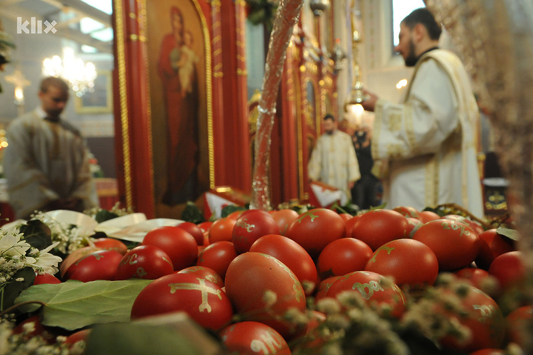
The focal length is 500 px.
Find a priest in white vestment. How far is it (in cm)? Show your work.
Position in the image: (430, 126)
Endpoints: (422, 8), (434, 206)
Size in pixels = sqrt((434 - 422)^2 + (206 - 8)^2) = 198 px
True size ≈ 105.0 cm
Depth = focal length * true size / size in pixels = 500 * 105.0 / 198 = 265.2 cm
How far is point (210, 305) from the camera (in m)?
0.815
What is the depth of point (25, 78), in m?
3.479
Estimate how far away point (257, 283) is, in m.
0.856
